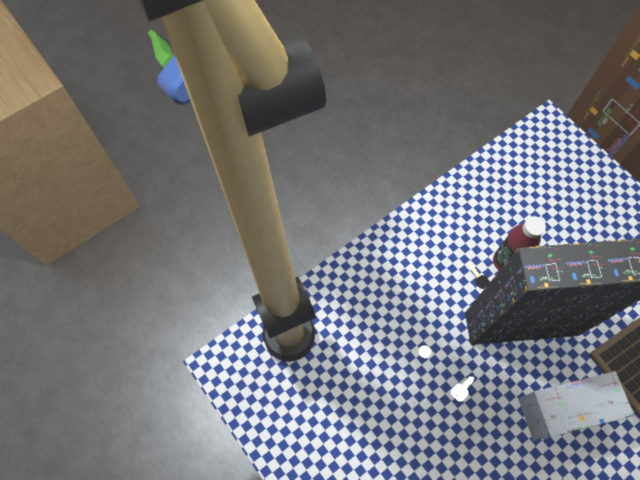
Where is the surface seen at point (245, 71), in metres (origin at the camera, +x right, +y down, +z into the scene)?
(-0.056, -0.126, 0.448)

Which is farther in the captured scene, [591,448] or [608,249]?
[591,448]

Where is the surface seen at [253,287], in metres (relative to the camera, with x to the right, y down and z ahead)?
(-0.193, 0.138, 1.731)

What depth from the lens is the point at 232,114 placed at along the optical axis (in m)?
0.474

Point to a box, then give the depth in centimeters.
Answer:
[556, 291], 72.1 centimeters

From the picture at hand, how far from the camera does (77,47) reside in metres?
2.061

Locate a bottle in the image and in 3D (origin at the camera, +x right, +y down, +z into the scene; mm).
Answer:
(519, 239), at (308, -1, 923)

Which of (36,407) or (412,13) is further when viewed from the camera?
(412,13)

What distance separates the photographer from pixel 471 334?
97.0 centimetres

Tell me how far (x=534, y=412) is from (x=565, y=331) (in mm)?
141

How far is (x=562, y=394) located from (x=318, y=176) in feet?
3.741

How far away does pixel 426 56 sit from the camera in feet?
6.718

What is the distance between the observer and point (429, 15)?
6.943 feet

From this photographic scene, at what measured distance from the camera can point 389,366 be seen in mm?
968

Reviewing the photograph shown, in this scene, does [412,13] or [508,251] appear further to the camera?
[412,13]

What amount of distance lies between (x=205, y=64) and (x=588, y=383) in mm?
739

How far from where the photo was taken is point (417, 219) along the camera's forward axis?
1.068 m

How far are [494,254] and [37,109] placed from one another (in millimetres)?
988

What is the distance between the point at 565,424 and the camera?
858mm
